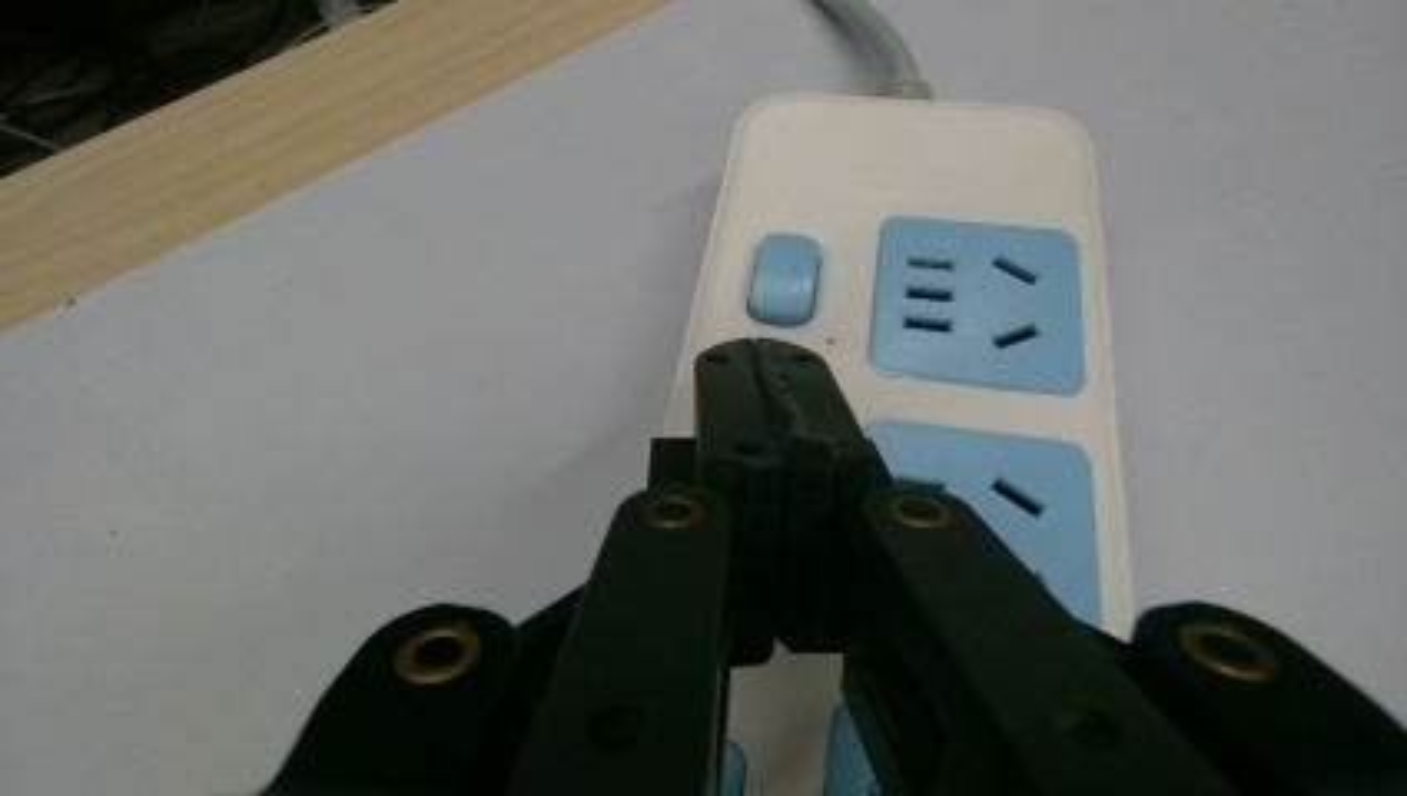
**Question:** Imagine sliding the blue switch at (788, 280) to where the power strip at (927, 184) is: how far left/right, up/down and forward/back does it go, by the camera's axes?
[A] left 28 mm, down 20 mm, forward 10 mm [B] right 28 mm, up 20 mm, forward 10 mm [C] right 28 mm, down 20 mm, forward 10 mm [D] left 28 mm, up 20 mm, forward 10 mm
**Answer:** B

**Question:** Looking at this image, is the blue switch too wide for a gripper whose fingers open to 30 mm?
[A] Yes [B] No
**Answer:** B

